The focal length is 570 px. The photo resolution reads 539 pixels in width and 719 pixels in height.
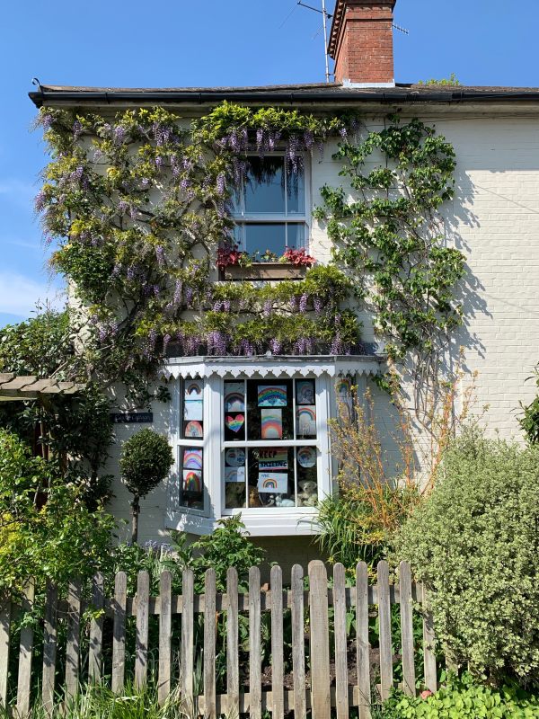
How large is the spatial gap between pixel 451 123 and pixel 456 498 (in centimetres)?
619

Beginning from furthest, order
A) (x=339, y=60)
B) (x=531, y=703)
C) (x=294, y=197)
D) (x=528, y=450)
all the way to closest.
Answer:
1. (x=339, y=60)
2. (x=294, y=197)
3. (x=528, y=450)
4. (x=531, y=703)

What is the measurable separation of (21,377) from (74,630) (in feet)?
8.93

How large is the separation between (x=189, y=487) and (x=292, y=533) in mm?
1444

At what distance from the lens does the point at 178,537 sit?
7.00 meters

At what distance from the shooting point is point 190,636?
13.6 feet

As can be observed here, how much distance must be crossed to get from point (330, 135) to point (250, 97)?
125 cm

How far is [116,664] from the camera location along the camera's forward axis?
4.09 meters

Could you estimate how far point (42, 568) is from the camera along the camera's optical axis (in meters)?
3.89

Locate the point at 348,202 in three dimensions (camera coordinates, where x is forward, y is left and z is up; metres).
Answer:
(8.27, -1.14, 2.27)

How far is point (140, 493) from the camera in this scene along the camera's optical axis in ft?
22.7

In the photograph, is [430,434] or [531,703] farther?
[430,434]

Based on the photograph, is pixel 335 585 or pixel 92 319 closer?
pixel 335 585

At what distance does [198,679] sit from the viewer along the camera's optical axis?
4.18 meters

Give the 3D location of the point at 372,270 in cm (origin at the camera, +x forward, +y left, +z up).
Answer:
(810, -146, 125)

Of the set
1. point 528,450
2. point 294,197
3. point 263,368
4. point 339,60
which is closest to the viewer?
point 528,450

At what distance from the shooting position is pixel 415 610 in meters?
4.46

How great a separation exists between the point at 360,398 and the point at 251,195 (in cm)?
335

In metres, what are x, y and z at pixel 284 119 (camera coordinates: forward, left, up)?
(8.02, -0.21, 3.37)

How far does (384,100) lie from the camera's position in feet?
26.5

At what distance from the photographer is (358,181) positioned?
816 centimetres

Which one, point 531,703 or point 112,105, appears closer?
point 531,703

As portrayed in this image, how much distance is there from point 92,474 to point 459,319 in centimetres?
543
